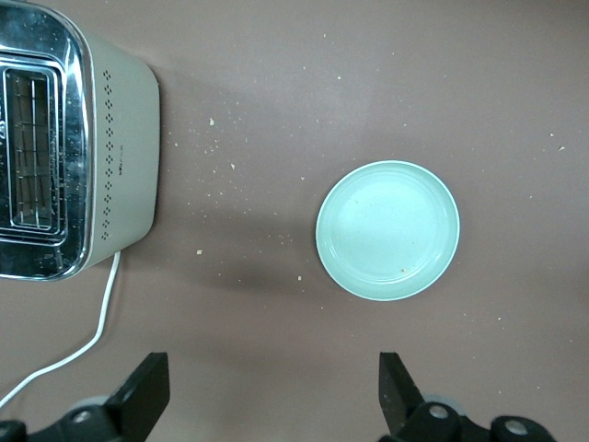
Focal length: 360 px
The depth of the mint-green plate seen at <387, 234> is 514 millimetres.
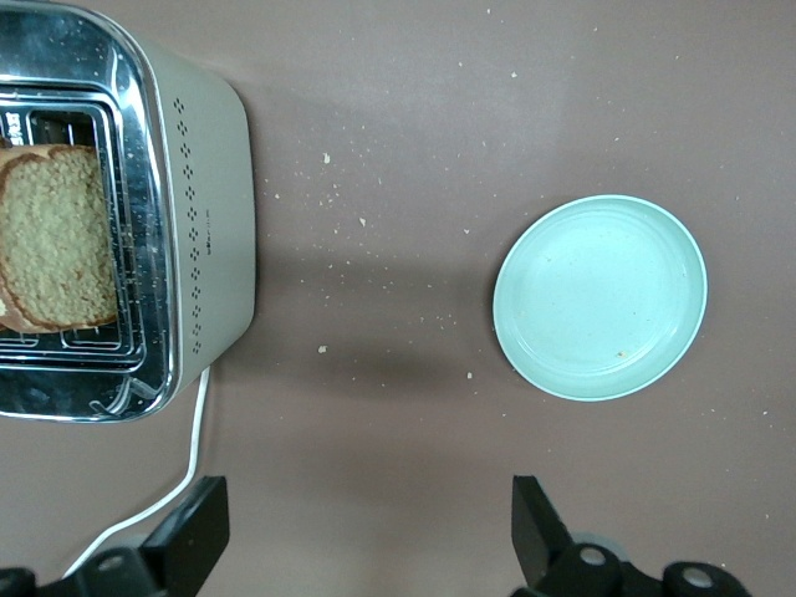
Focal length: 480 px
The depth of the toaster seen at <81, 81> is 257 millimetres.
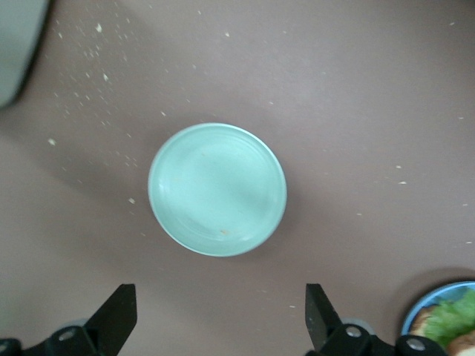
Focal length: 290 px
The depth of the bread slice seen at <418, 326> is 441 millimetres.
